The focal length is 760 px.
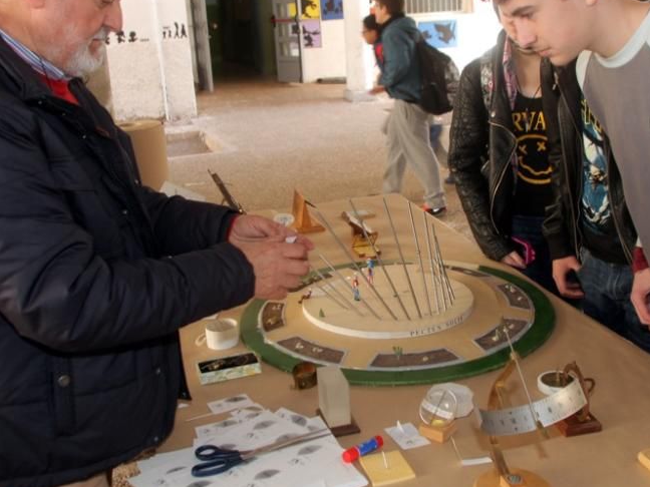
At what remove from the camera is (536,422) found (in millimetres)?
1099

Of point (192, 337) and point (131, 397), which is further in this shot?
point (192, 337)

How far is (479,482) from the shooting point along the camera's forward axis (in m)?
1.09

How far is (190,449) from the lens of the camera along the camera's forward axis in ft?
4.15

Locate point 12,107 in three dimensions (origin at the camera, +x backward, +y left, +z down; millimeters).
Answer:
(-1041, 417, -182)

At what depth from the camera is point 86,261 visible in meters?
1.05

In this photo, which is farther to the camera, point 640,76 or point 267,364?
point 267,364

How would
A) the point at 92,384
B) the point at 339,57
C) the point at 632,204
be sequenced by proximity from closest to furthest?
the point at 92,384 < the point at 632,204 < the point at 339,57

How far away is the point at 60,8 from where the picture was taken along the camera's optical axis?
1.13m

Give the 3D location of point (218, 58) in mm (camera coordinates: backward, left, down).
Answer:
(-18037, 2518, -4378)

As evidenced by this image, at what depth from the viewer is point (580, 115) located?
5.52ft

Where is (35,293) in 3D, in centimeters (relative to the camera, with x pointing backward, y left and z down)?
(-102, 37, 6)

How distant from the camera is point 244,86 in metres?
12.9

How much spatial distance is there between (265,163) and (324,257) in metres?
4.72

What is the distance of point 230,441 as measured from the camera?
4.16ft

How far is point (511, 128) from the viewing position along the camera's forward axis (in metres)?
2.04

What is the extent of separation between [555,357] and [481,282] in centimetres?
41

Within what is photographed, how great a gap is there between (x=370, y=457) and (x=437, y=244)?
1.12 meters

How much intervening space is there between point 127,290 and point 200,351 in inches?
24.1

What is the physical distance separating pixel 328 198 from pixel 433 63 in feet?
4.00

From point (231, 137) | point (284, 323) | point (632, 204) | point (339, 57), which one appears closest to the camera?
point (632, 204)

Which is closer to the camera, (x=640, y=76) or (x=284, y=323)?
(x=640, y=76)

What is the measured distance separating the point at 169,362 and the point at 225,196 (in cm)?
104
